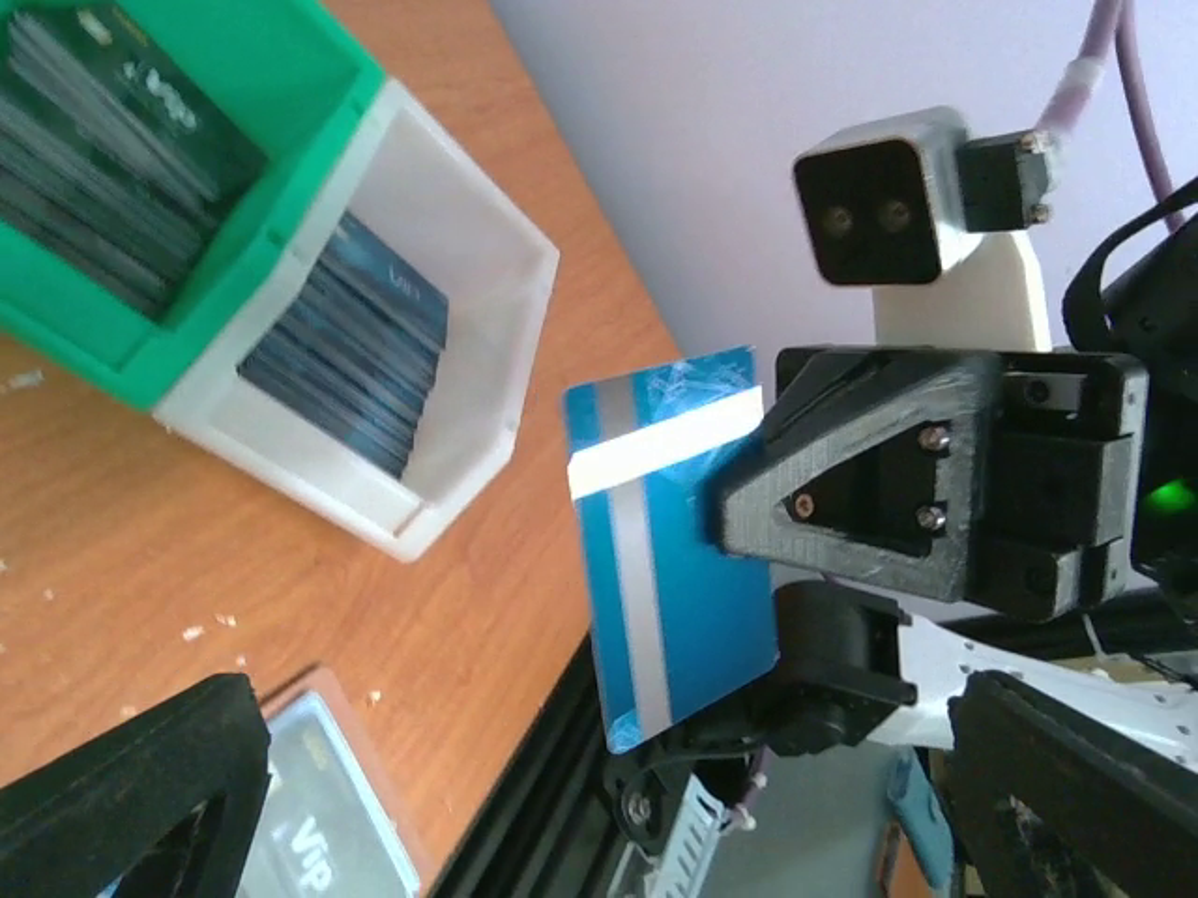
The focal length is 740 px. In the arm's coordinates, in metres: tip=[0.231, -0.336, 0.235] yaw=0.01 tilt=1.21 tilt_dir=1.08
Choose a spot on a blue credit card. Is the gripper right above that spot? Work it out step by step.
Blue credit card: at (684, 631)
Where the gripper would land: (13, 802)
Offset right in the picture ≈ 0.065 m
Offset up in the picture ≈ 0.031 m
Picture right, in the arm's axes = (cos(yaw), sin(yaw)) = (cos(0.01), sin(0.01)) = (1.000, 0.010)
Picture up, in the arm's axes = (-sin(yaw), cos(yaw)) = (-0.010, 1.000)
Move = offset right × picture right + offset up × picture up = 0.065 × (1.000, 0.010) + 0.031 × (-0.010, 1.000) = (0.065, 0.032) m
New position = tip + move = (0.231, -0.336) + (0.065, 0.032) = (0.296, -0.304) m
Length of the move = √(0.065² + 0.032²) = 0.072 m
Lined up (within 0.02 m)? 0.072 ≥ 0.02, so no
